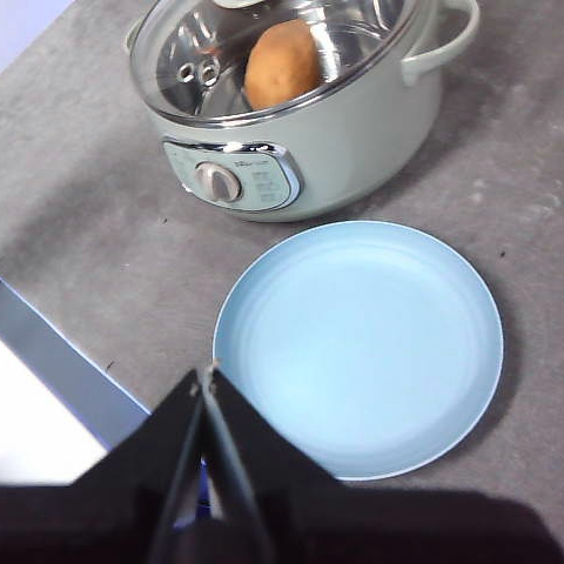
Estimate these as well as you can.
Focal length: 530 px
[request] Is the plate located at <361, 335> at a distance of less than 50 cm from the tips of the gripper fingers?
[reply] yes
[request] Measure how far the lid located at <193, 46> sits above or below the gripper's centerline in the wrist view. I need it in cm. Tell me briefly.
[reply] Roughly 9.7 cm up.
[request] How far should the fingers shift up or down, in the wrist frame, to be in line with the orange-brown potato? I need it in cm. Tell me briefly.
[reply] Offset is 8.0 cm up.
